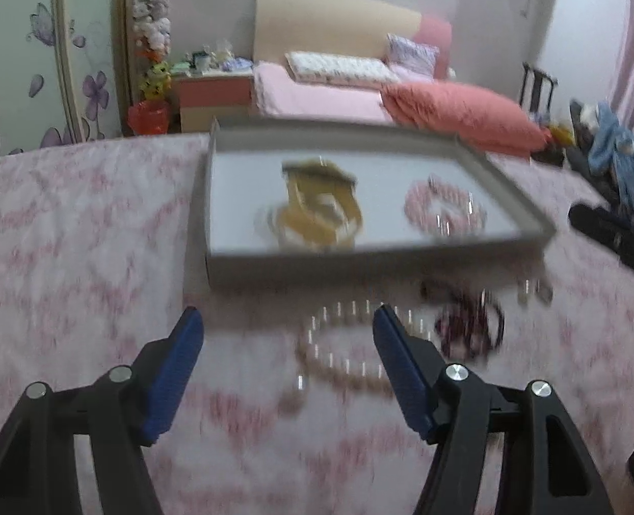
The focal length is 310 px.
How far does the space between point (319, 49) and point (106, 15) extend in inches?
54.51

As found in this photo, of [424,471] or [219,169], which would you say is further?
[219,169]

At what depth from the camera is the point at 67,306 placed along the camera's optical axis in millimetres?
153

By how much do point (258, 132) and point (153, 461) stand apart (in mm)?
311

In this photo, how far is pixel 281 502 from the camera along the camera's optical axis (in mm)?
110

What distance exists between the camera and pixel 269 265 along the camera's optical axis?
17.7 centimetres

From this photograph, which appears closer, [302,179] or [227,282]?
[227,282]

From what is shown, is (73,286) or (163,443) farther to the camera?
(73,286)

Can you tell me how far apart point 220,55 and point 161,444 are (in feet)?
6.727

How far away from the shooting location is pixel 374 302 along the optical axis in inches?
7.92

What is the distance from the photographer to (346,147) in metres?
0.345

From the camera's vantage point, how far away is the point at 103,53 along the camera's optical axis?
3.782ft

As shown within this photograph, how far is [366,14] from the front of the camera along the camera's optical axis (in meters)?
1.620

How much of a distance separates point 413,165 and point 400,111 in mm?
1139

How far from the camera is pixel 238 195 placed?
259mm

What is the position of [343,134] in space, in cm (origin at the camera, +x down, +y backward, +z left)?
(-14.2, -34.2, -3.3)

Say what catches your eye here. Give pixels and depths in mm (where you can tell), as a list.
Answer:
- silver bangle [322,207]
- pale bead string [336,351]
- pink bead bracelet [439,207]
- grey tray [373,261]: 195 mm

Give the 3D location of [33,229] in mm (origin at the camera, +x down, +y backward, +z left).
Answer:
(-18, -188, 245)
